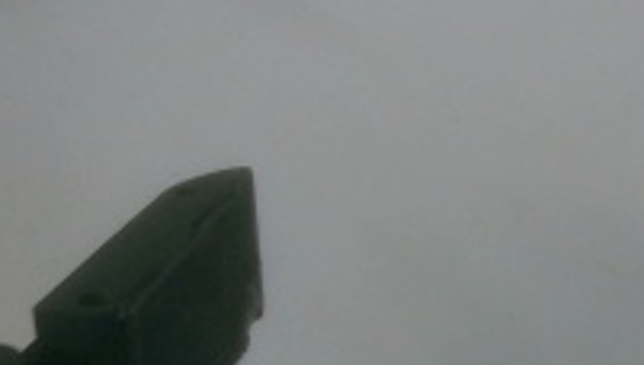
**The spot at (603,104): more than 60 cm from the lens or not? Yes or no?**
No

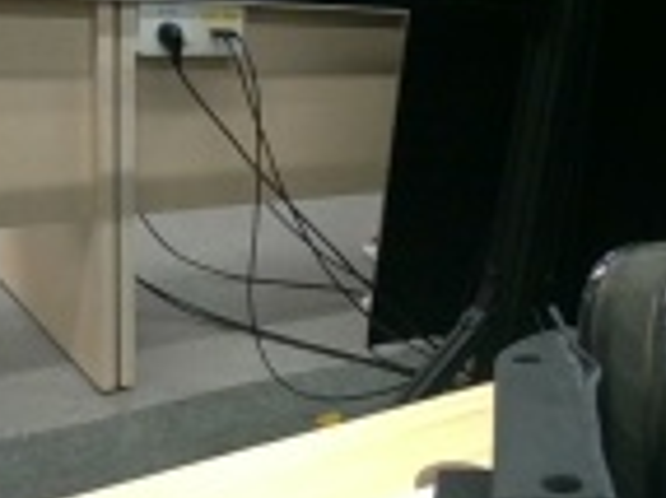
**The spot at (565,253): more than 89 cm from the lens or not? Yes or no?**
Yes

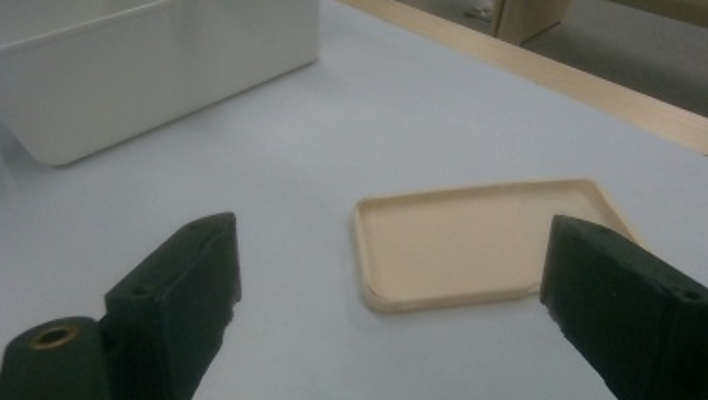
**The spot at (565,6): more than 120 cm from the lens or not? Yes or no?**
Yes

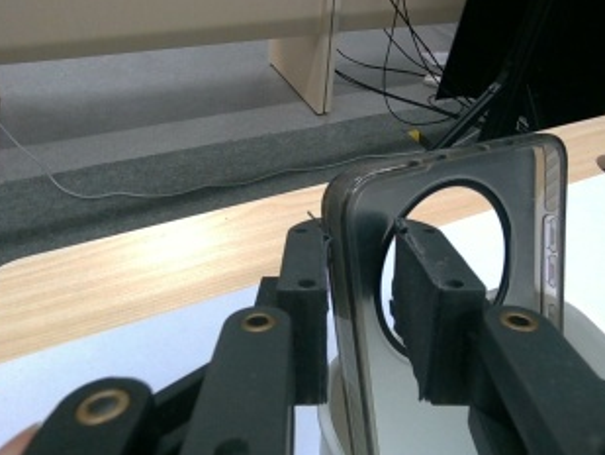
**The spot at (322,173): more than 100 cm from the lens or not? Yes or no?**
Yes

